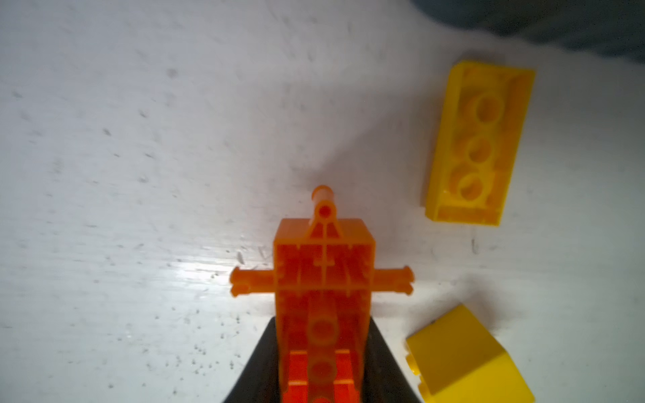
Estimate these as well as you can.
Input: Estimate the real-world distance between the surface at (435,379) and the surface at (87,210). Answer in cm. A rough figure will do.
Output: 19 centimetres
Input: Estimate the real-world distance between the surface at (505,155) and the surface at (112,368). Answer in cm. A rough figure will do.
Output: 23 centimetres
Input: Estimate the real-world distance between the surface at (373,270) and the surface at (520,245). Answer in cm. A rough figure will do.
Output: 10 centimetres
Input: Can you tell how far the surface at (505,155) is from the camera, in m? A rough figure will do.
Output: 0.10 metres
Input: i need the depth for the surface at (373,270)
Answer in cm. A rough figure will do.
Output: 7 centimetres
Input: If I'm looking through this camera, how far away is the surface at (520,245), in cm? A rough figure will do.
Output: 12 centimetres
